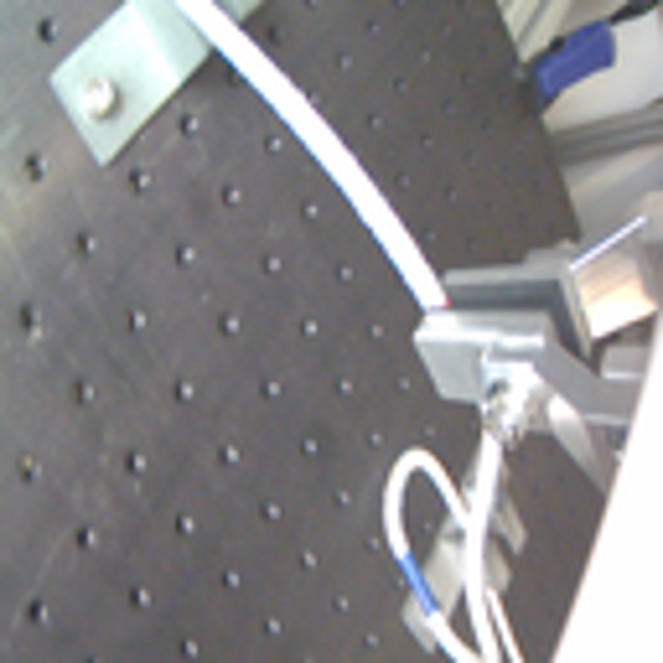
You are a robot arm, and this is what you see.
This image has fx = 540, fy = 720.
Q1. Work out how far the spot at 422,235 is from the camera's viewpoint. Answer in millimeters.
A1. About 252 millimeters.

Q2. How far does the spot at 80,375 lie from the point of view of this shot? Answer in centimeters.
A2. About 15.8 centimeters.

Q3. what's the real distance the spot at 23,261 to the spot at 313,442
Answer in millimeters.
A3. About 118 millimeters.

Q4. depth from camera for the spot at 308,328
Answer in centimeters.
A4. About 21.4 centimeters.

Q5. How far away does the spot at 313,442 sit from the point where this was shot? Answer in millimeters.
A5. About 212 millimeters.

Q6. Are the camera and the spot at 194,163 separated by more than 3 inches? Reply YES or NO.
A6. YES.

